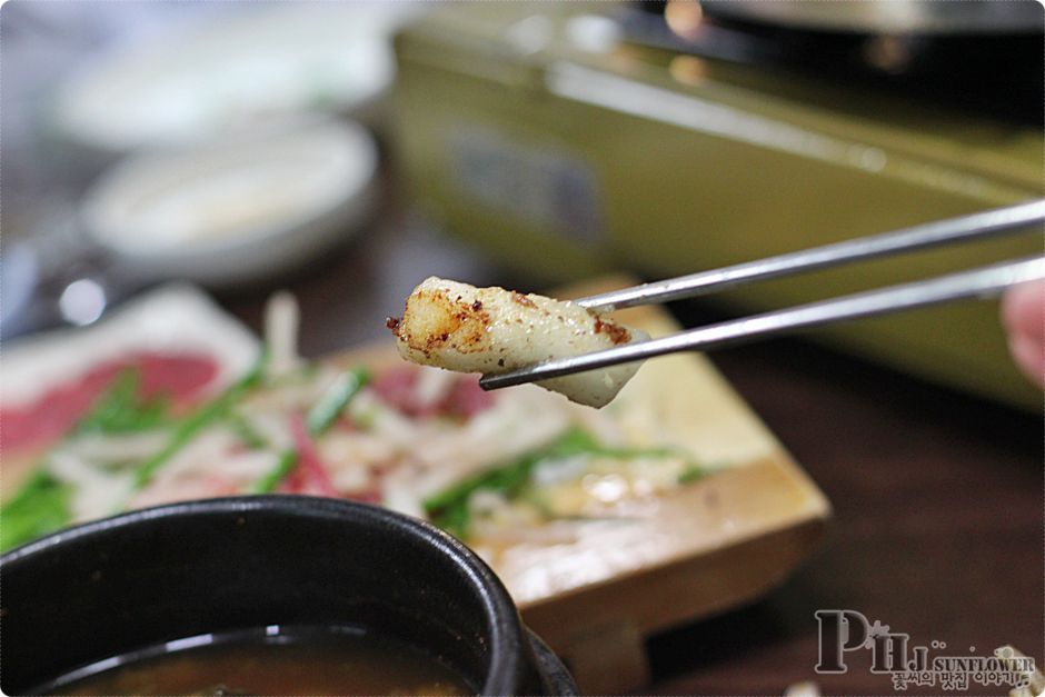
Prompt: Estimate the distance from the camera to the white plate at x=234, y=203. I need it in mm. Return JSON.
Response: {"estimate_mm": 801}

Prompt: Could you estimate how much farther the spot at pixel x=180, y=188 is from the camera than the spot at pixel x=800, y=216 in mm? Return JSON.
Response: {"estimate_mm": 272}

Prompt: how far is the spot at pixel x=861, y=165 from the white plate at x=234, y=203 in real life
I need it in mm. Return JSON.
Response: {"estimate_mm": 367}

